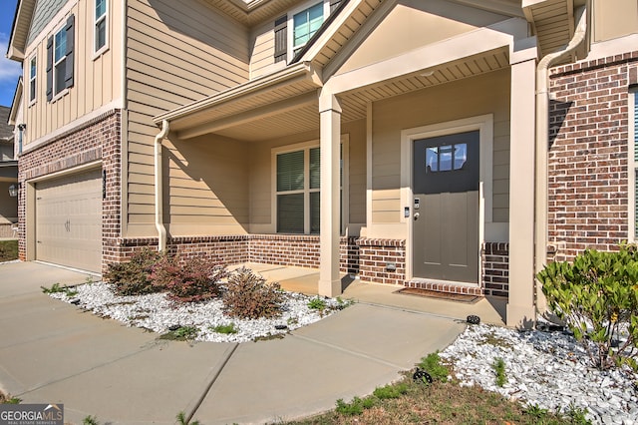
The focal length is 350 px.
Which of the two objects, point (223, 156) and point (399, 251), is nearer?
point (399, 251)

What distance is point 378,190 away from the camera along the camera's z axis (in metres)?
6.06

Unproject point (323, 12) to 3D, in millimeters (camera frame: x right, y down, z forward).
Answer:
(98, -4374, 7703)

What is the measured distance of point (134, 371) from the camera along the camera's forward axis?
289 cm

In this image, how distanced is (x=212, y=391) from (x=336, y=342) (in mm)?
1299

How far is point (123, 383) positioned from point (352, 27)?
15.8 feet

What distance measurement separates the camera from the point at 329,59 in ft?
16.7

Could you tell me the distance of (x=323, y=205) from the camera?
201 inches

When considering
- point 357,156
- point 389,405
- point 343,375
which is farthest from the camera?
point 357,156

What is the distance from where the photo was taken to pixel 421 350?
3166 millimetres

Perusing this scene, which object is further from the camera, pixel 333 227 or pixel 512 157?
pixel 333 227

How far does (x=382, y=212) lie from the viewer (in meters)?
6.02

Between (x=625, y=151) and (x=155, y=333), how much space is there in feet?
18.7

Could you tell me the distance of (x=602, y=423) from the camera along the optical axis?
2070 mm

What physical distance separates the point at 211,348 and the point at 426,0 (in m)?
4.61

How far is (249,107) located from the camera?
6242 mm

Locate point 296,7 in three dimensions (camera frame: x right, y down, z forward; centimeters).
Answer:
(-52, -475, 816)

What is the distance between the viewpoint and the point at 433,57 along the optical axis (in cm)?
418

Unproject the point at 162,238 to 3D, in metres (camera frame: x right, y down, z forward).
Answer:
(-3.04, 0.52, 6.87)

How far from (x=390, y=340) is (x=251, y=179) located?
636 cm

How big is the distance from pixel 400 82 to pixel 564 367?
4.08 m

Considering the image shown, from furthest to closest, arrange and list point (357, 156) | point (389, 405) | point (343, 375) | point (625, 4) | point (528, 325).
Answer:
point (357, 156), point (625, 4), point (528, 325), point (343, 375), point (389, 405)

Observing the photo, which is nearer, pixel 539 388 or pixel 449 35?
pixel 539 388
